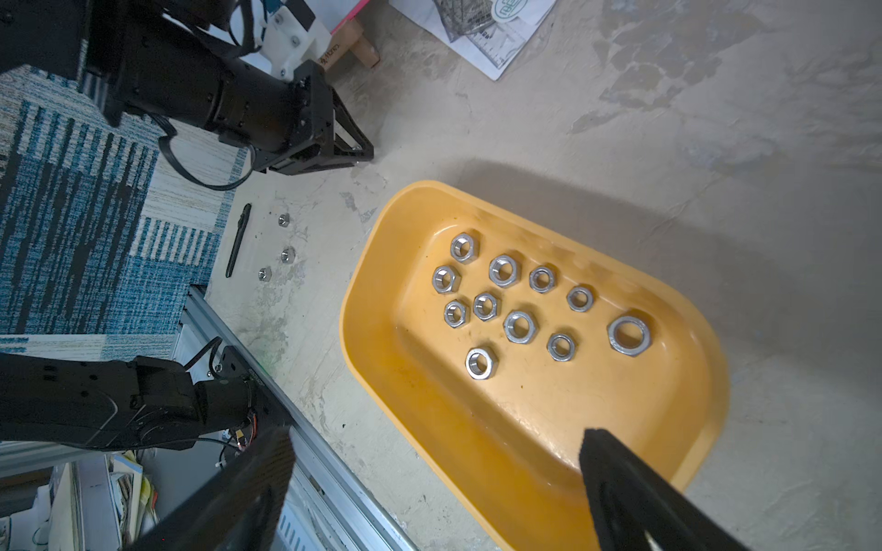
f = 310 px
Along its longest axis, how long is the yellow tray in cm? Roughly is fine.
25 cm

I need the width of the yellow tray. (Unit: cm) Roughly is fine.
16 cm

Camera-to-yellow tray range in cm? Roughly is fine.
25 cm

